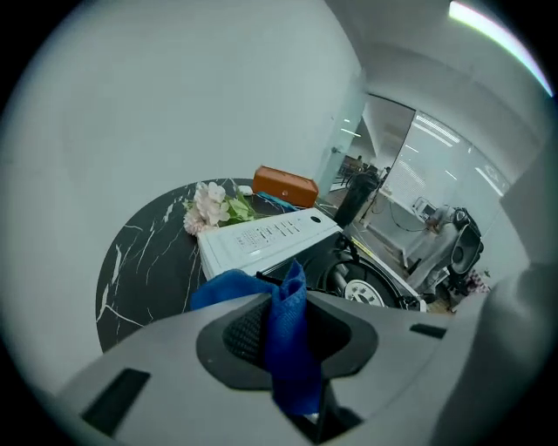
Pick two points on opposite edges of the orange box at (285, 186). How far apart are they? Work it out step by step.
Physical span: about 24.5 cm
Endpoints: (253, 177), (317, 196)
Apparent span = sqrt((317 - 253)^2 + (196 - 177)^2) = 67 px
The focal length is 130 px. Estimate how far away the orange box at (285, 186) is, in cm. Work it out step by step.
Depth = focal length * physical span / apparent span = 130 * 24.5 / 67 = 47.5 cm
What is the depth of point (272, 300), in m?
0.093
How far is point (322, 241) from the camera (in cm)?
21.2
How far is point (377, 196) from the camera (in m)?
1.701
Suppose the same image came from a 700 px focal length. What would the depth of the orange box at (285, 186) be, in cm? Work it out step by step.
Depth = focal length * physical span / apparent span = 700 * 24.5 / 67 = 256.0 cm
